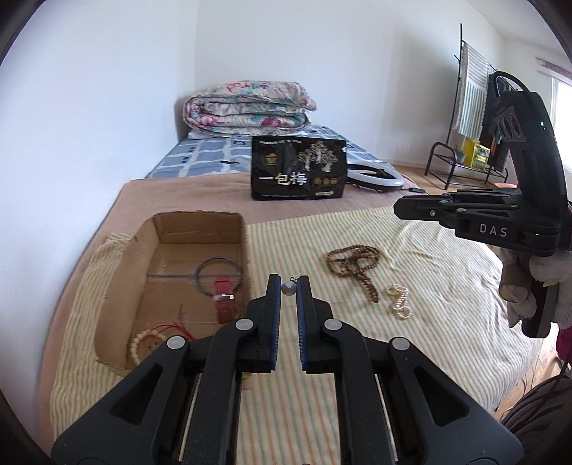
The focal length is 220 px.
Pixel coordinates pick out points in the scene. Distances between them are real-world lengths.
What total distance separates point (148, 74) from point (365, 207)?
2.912 feet

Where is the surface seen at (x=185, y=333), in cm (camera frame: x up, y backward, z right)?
(-13.1, -22.6, -12.4)

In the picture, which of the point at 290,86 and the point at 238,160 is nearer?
the point at 238,160

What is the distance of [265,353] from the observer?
0.063m

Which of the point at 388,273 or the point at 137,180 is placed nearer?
the point at 388,273

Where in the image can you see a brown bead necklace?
[352,258]

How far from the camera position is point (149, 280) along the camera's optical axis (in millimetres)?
282

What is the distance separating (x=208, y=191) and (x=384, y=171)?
61.0 cm

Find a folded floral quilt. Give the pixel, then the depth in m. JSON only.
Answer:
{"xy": [247, 107], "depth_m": 1.065}

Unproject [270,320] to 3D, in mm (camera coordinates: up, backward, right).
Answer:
(-35, -77, -6)

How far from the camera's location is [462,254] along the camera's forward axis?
0.388 m

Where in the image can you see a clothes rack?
[460, 52]

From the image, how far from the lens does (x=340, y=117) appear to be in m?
1.637

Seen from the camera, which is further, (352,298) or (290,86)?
(290,86)

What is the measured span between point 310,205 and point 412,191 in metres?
0.386

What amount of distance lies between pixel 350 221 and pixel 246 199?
9.67 inches

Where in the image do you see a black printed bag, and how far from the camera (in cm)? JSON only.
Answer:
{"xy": [299, 172], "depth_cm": 51.0}

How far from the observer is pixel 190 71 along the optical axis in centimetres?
111.9

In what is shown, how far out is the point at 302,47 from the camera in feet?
4.096

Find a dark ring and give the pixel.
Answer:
[219,275]

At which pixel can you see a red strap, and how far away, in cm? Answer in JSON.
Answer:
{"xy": [224, 299], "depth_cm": 22.3}

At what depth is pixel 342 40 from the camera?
1235 millimetres

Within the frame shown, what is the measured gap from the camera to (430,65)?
1.387 m
